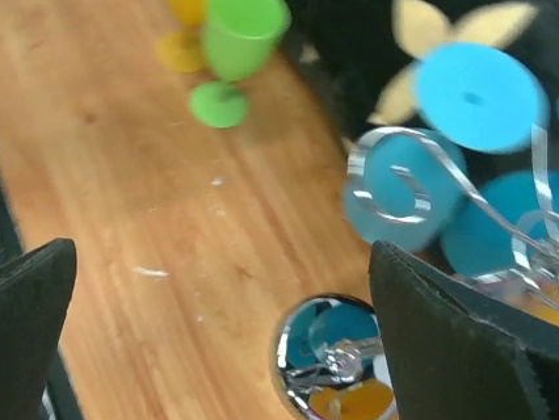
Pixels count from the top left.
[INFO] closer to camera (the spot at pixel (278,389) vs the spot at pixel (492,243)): the spot at pixel (492,243)
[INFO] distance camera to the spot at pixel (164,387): 499 mm
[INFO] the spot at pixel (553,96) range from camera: 482 mm
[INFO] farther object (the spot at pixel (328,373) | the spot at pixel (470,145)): the spot at pixel (328,373)
